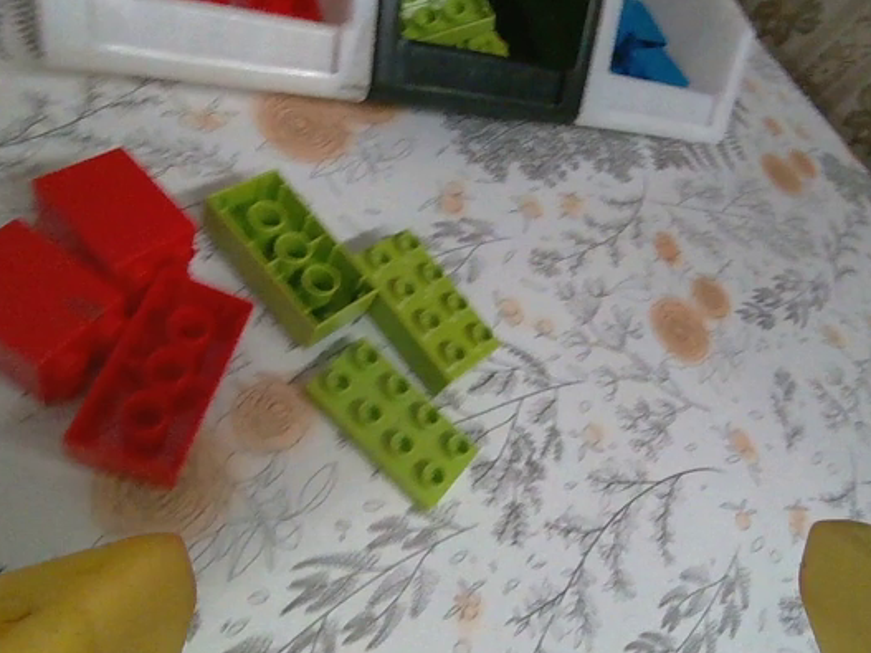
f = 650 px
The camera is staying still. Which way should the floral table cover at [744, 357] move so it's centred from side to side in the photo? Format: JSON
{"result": "left"}

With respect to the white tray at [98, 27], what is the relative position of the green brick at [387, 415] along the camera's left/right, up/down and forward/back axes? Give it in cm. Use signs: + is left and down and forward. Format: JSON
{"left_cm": -10.0, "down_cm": 13.8, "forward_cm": 1.3}

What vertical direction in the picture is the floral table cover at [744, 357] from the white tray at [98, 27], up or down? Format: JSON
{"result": "down"}

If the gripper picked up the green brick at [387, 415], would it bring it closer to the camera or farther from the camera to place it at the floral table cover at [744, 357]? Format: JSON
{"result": "farther"}

